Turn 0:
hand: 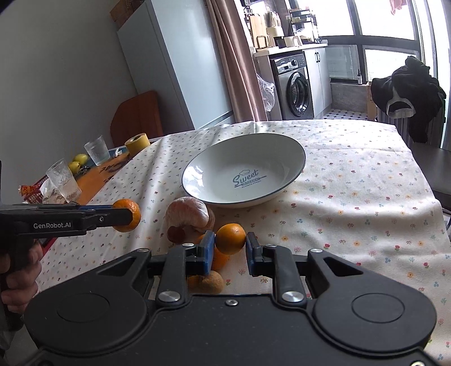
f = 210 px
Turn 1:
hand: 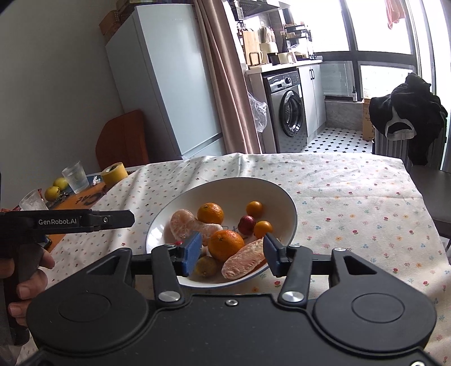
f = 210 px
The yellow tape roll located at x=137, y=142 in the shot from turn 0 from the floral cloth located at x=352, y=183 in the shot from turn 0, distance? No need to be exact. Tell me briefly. Close to 614 millimeters.
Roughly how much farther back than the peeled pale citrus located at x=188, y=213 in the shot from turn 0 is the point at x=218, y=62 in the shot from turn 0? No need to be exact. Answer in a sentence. The point at x=218, y=62 in the shot from turn 0 is farther by 875 millimeters.
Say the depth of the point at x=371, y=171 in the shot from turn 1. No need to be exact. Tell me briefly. 342 millimeters from the camera.
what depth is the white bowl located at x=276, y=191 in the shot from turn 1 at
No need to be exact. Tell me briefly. Maybe 304 millimeters.
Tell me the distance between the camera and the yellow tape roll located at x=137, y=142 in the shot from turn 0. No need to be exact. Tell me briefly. Close to 627 millimeters.
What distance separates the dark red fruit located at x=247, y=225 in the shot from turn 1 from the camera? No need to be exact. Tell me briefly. 275 millimeters.
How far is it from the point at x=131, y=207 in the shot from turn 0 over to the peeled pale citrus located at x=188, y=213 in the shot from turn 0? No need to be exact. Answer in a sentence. My estimate is 85 millimeters.
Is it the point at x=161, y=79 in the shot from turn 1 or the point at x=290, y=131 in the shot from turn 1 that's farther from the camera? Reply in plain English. Looks like the point at x=290, y=131 in the shot from turn 1.
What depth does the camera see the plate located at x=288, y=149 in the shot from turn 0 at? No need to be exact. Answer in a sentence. The depth is 360 millimeters.
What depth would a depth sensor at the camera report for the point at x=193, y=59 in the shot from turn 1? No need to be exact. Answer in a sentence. The point at x=193, y=59 in the shot from turn 1 sits about 1020 millimeters away.
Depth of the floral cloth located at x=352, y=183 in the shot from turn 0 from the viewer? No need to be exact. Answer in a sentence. The floral cloth located at x=352, y=183 in the shot from turn 0 sits about 285 millimeters away.
